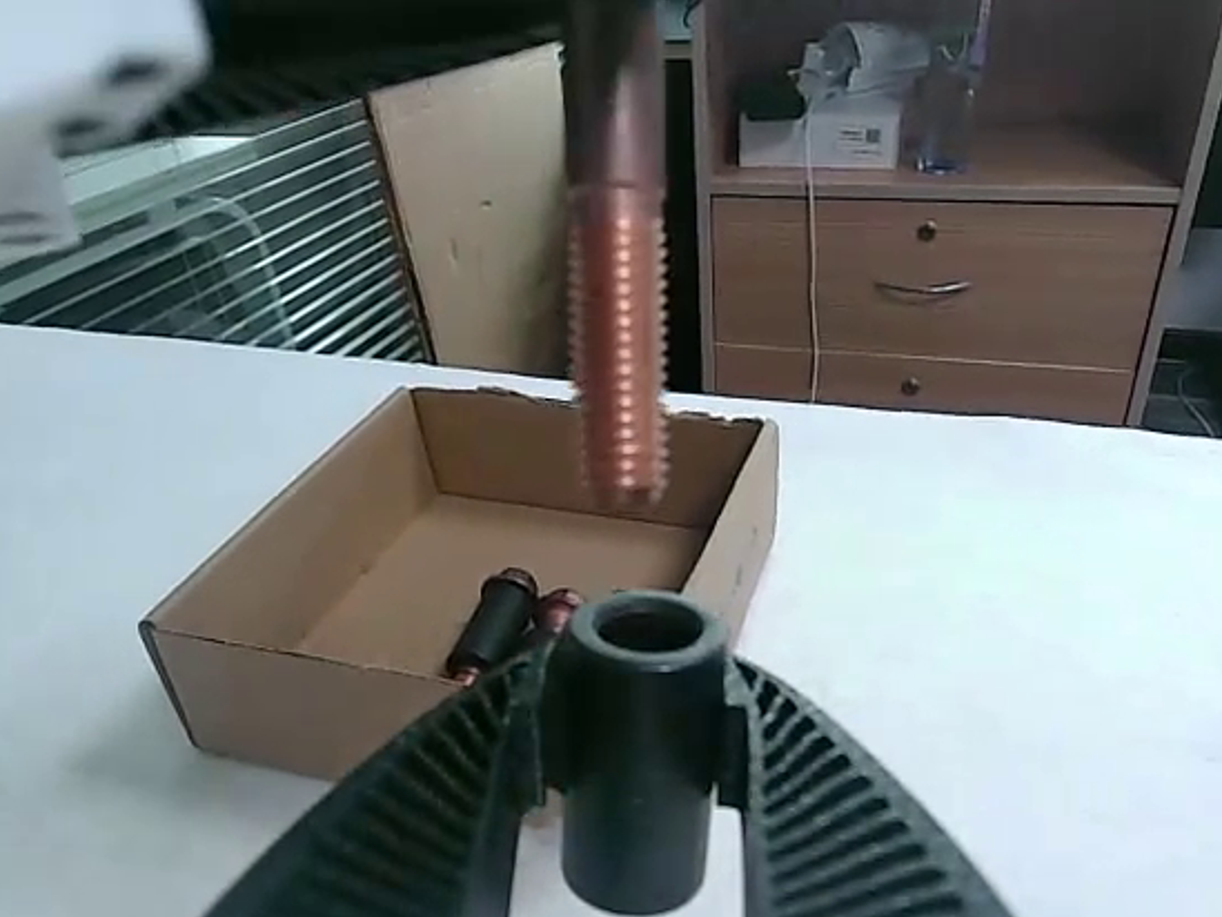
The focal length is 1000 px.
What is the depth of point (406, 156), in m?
1.488
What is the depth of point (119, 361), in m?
0.563
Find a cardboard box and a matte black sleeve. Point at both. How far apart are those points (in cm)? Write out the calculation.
Cardboard box: pixel (254, 668), depth ~ 27.5 cm
Matte black sleeve: pixel (642, 777), depth ~ 13.0 cm
Difference across the image ~ 11.0 cm
Depth difference = 27.5 - 13.0 = 14.5 cm
Distance = sqrt(difference across the image**2 + depth difference**2) = sqrt(11.0**2 + 14.5**2) = 18.2 cm
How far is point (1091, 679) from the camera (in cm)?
32.2
